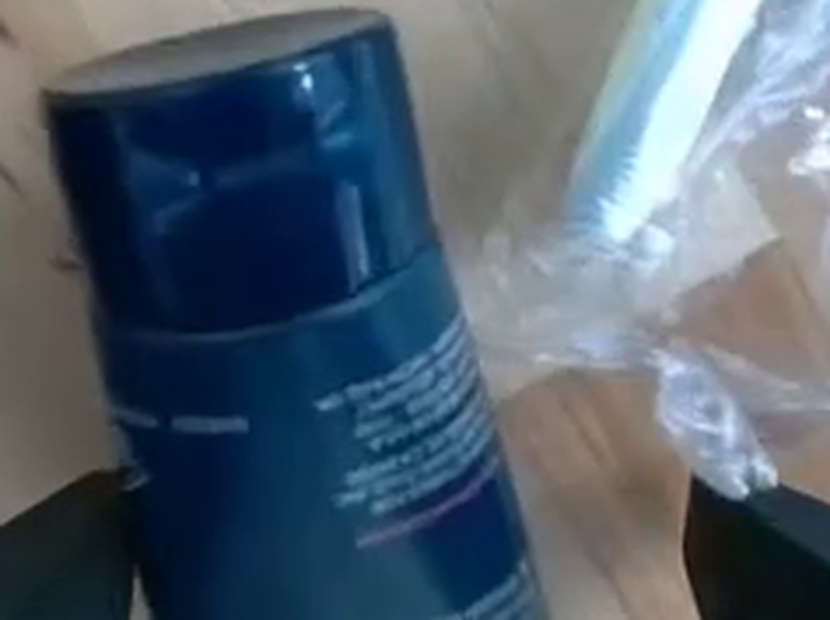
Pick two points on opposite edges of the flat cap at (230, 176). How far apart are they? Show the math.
Real span ≈ 2.8 cm
Edges: (70, 209), (417, 139)
Apparent span = √((417 - 70)² + (209 - 139)²) = 354 px
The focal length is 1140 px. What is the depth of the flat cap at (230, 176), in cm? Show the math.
Depth = focal length · real span / apparent span = 1140 · 2.8 / 354 = 9.0 cm
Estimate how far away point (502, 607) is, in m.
0.098
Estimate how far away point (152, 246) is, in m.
0.086
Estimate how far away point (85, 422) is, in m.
0.116
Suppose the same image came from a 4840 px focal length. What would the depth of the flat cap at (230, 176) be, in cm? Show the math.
Depth = focal length · real span / apparent span = 4840 · 2.8 / 354 = 38.3 cm
